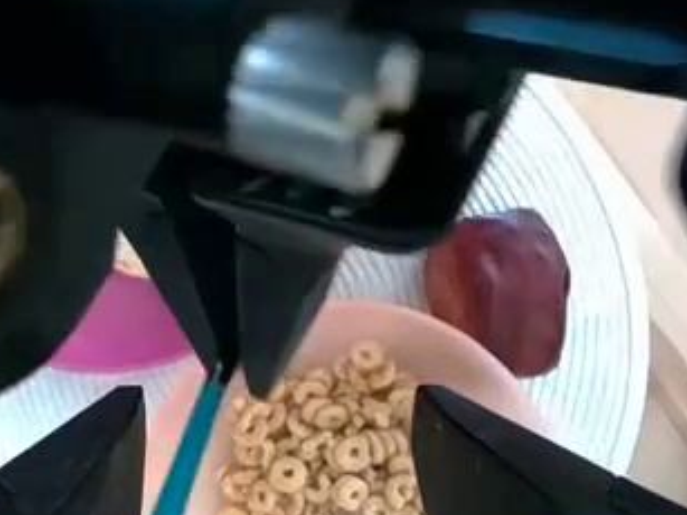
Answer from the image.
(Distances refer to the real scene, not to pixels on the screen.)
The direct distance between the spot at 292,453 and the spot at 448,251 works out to 0.11 meters.
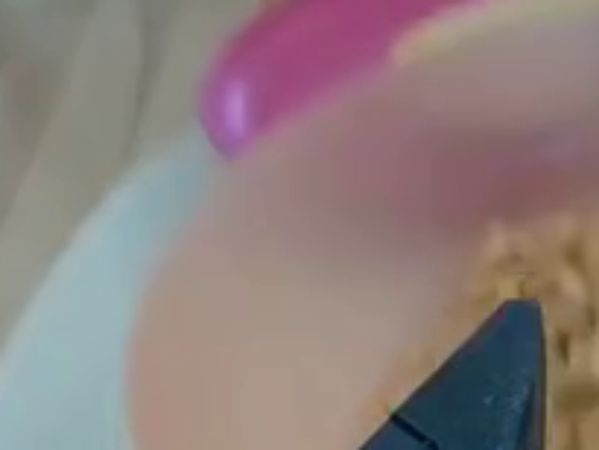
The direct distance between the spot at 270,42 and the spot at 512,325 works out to 0.32 meters.
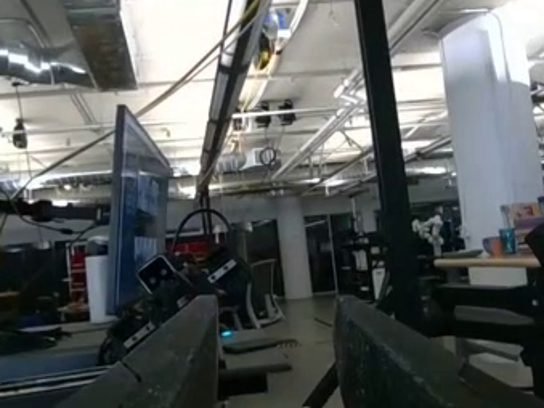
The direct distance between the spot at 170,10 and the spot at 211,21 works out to 0.27 meters.
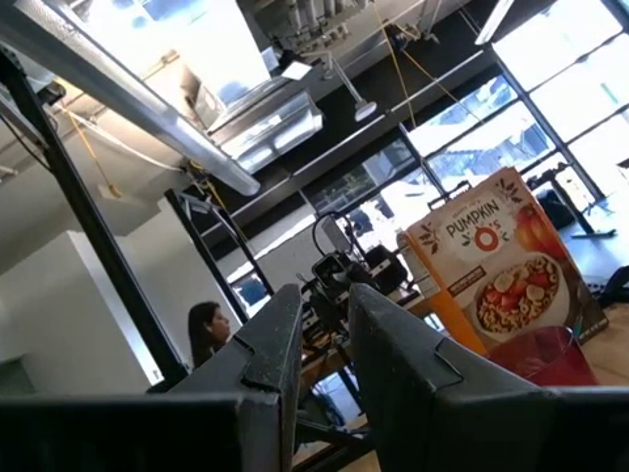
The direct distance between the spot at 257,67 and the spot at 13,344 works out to 3.61 meters.
